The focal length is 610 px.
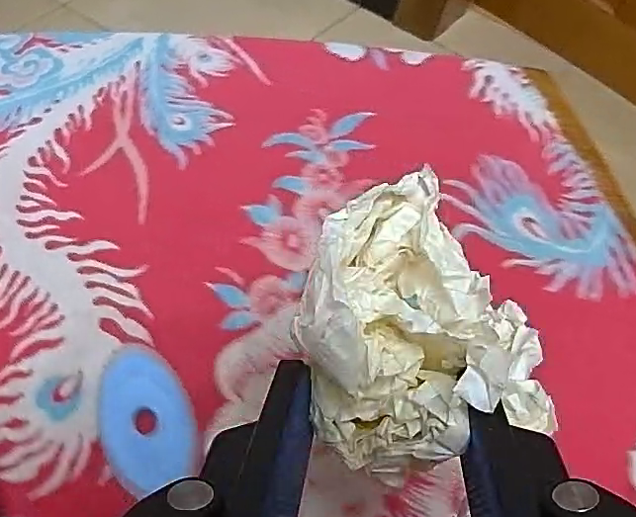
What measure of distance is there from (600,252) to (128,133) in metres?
0.217

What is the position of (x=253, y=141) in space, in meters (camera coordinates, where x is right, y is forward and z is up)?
(-0.028, 0.260, 0.050)

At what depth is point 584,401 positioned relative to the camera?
0.212 m

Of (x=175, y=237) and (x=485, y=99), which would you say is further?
(x=485, y=99)

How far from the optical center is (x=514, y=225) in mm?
260

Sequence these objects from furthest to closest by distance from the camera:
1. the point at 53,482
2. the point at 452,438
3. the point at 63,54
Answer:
the point at 63,54, the point at 53,482, the point at 452,438

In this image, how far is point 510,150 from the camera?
291 millimetres

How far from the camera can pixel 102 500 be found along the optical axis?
0.534 feet

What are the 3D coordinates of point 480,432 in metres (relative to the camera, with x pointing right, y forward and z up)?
(0.026, 0.095, -0.029)

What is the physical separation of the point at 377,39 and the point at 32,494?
1.287m

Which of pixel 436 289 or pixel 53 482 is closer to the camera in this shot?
pixel 436 289

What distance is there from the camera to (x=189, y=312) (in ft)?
0.675

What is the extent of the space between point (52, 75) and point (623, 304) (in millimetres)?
281

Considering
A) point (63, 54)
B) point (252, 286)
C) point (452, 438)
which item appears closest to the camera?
point (452, 438)

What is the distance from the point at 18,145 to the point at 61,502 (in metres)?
0.147

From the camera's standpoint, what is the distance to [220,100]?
10.67 inches

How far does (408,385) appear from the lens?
104 millimetres

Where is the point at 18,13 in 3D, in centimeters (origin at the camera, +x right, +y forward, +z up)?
(-67.8, 115.8, 52.3)

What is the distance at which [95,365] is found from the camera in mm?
187

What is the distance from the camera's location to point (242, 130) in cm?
26.1

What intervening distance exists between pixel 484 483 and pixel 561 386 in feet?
0.475

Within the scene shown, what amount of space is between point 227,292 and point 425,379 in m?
0.120

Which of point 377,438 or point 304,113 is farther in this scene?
point 304,113
